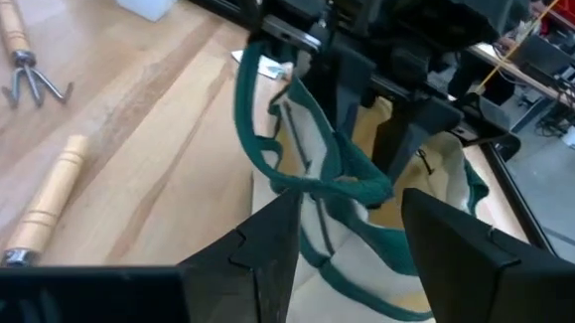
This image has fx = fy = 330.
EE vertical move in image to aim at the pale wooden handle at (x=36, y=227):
Down
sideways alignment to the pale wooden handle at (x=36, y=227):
Left by 18.0 cm
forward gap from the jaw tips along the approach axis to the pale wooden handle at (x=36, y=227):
6.6 cm
